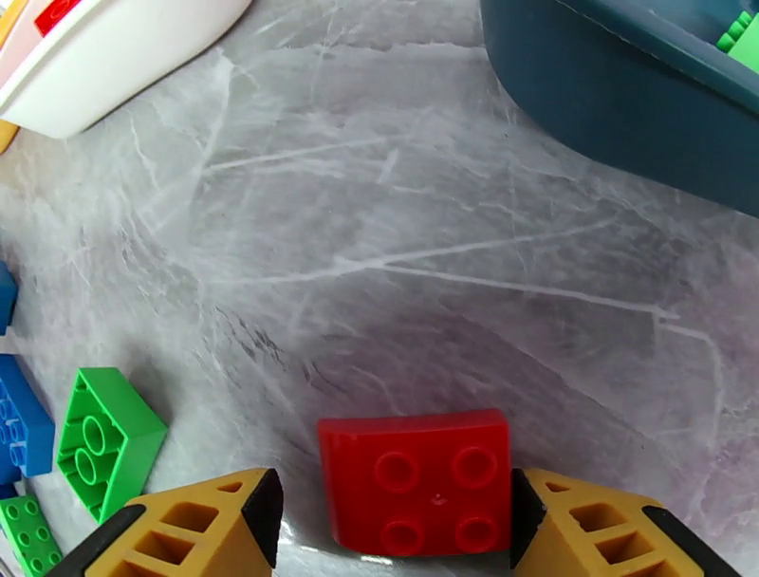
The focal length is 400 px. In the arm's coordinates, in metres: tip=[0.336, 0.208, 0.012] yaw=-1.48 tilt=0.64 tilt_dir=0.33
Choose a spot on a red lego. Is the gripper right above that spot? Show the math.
Red lego: pixel (420, 485)
Where the gripper would land: (398, 489)
Gap right in the image ≈ 0.008 m
Gap up in the image ≈ 0.006 m
Image right, in the arm's axes = (cos(yaw), sin(yaw)) = (cos(-1.48), sin(-1.48)) = (0.091, -0.996)
Image up, in the arm's axes = (-sin(yaw), cos(yaw)) = (0.996, 0.091)
Move = gap right × image right + gap up × image up = 0.008 × (0.091, -0.996) + 0.006 × (0.996, 0.091) = (0.007, -0.007) m
Goal = tip + move = (0.336, 0.208) + (0.007, -0.007) = (0.343, 0.201) m
Distance to move = √(0.007² + (-0.007)²) = 0.010 m
Lined up (within 0.02 m)? 0.010 < 0.02, so yes
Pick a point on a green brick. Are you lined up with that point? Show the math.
Green brick: pixel (112, 437)
Where the gripper would land: (398, 489)
Gap right in the image ≈ -0.088 m
Gap up in the image ≈ 0.004 m
Image right, in the arm's axes = (cos(yaw), sin(yaw)) = (cos(-1.48), sin(-1.48)) = (0.091, -0.996)
Image up, in the arm's axes = (-sin(yaw), cos(yaw)) = (0.996, 0.091)
Move = gap right × image right + gap up × image up = -0.088 × (0.091, -0.996) + 0.004 × (0.996, 0.091) = (-0.004, 0.088) m
Goal = tip + move = (0.336, 0.208) + (-0.004, 0.088) = (0.332, 0.296) m
Distance to move = √((-0.004)² + 0.088²) = 0.088 m
Lined up (within 0.02 m)? 0.088 ≥ 0.02, so no
